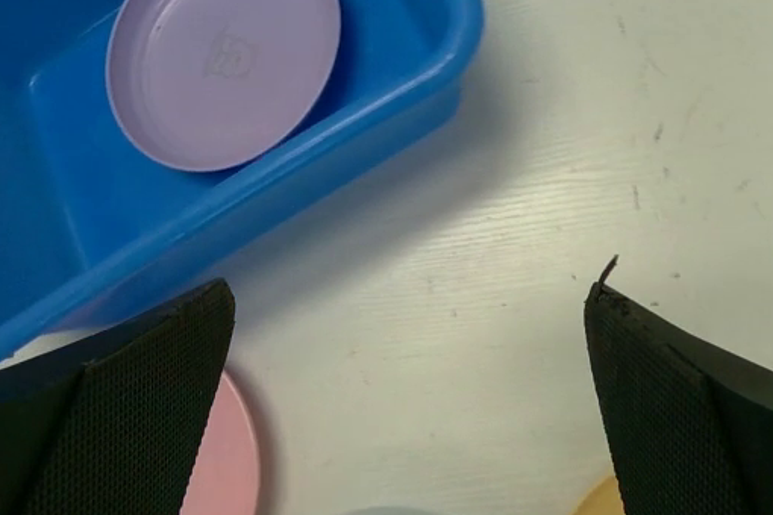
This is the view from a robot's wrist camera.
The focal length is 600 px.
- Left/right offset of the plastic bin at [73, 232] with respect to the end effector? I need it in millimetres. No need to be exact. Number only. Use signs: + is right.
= -289
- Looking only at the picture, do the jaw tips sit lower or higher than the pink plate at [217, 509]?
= higher
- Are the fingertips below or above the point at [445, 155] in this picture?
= below
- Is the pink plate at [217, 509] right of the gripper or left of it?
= left
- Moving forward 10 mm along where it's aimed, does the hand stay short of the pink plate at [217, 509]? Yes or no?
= yes
